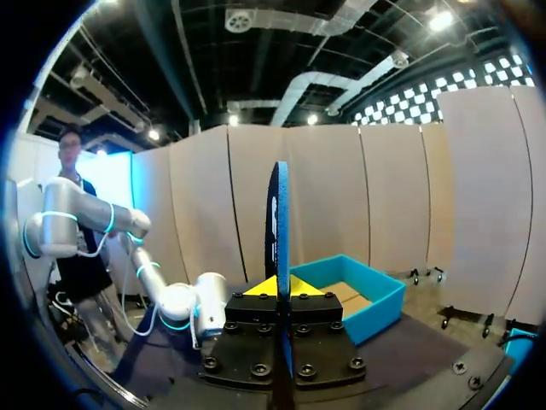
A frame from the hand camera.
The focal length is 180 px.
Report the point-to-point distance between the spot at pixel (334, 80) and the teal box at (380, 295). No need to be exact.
Around 549 cm, point to point.
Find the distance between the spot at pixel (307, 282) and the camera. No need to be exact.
The camera is 72 cm from the spot at pixel (307, 282).
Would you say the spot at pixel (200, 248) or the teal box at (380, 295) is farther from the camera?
It would be the spot at pixel (200, 248).
